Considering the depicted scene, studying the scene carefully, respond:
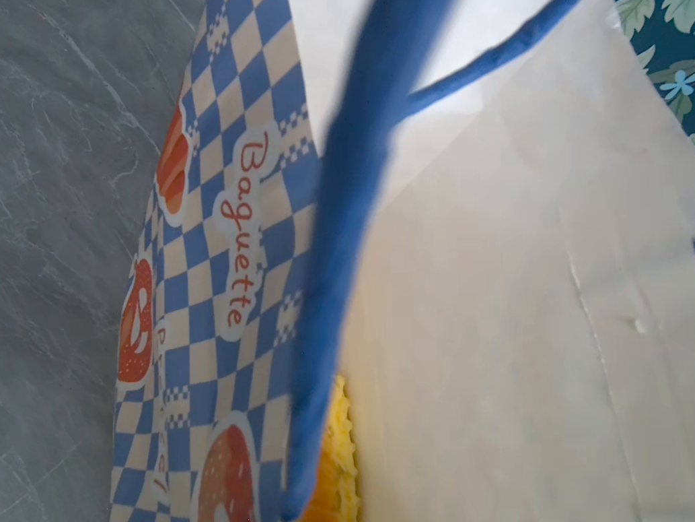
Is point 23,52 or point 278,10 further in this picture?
point 23,52

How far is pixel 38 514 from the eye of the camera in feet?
0.81

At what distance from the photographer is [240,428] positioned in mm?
96

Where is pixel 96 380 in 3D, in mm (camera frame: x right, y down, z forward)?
(-182, 81, 295)

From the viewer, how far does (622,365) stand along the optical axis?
203 mm

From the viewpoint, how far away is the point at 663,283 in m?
0.19

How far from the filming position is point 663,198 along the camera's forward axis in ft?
0.63

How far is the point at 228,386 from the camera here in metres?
0.11

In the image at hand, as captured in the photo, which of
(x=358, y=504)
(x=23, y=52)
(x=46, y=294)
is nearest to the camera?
(x=358, y=504)

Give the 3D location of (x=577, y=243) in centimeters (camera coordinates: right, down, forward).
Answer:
(9.4, -0.6, 21.3)

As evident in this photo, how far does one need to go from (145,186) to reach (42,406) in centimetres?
18.6

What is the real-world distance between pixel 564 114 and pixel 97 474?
32.4 centimetres

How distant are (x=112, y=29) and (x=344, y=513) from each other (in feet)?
1.47

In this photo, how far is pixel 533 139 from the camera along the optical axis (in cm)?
21.7

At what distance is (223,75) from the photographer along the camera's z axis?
0.454 feet

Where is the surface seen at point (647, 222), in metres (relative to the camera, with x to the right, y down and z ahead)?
(0.108, -0.012, 0.194)

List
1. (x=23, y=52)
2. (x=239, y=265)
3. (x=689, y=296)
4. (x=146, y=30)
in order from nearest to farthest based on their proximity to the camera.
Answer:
(x=239, y=265), (x=689, y=296), (x=23, y=52), (x=146, y=30)

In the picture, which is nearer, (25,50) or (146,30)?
(25,50)

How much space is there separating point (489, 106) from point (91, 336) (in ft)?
0.95

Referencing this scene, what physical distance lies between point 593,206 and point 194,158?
160 mm

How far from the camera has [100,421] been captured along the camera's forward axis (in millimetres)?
286

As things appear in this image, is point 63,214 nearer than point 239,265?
No

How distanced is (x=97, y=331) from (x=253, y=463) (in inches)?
10.94
